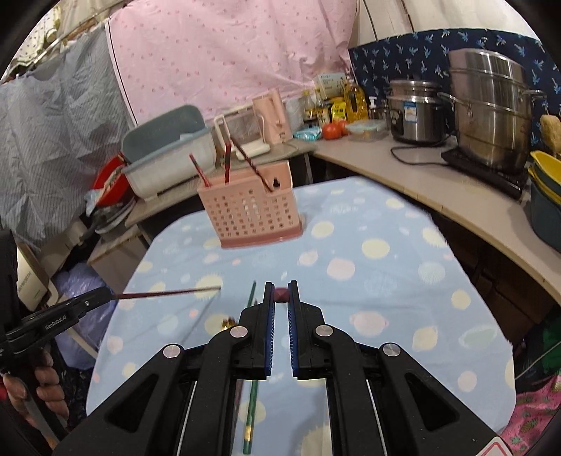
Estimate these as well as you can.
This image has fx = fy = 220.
**how far away is the point at (x=276, y=270) from the camera in this shot
Answer in cm.**
Looks like 38.7 centimeters.

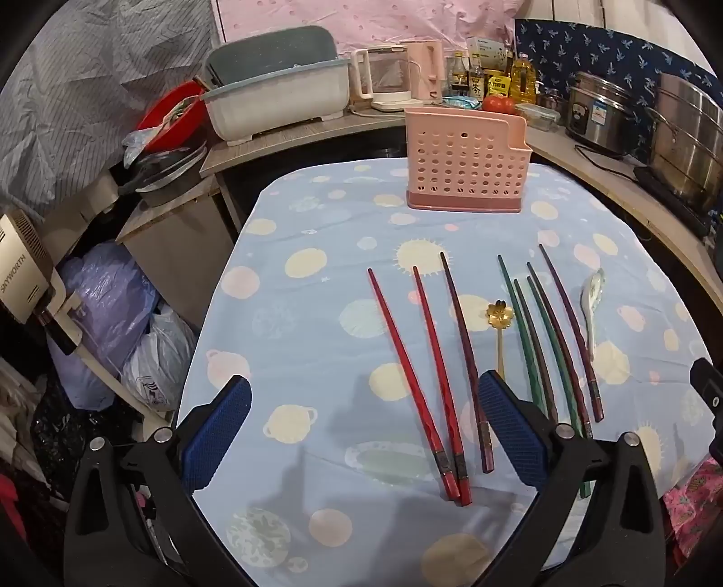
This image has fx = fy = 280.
**how far away is the point at (x=232, y=155) from the camera in this shot
Answer in cm.**
Looks like 56.1 centimeters.

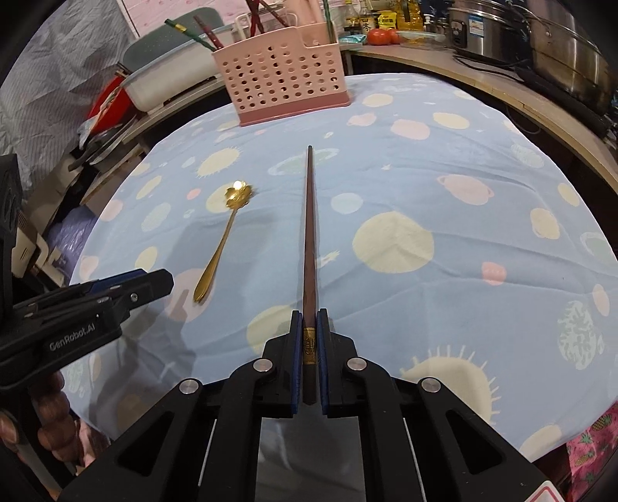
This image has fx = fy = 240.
**how far away is the point at (x=204, y=241) from the camera in this shot
Answer in cm.**
Looks like 19.4 centimeters.

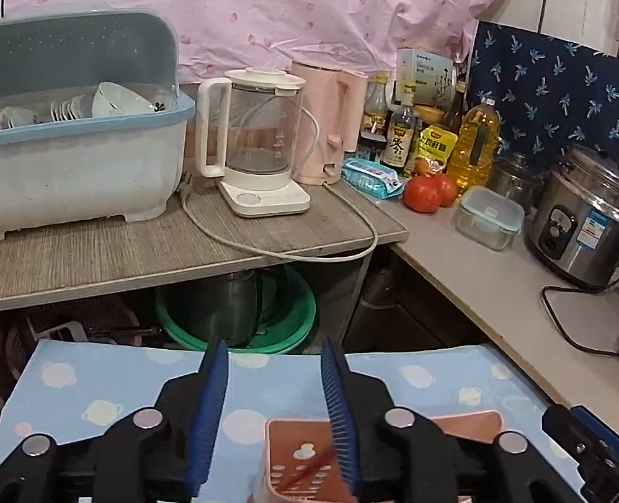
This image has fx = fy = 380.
**how far away is the point at (x=575, y=237) from the camera in this shot
Answer in cm.**
Looks like 64.9 centimeters.

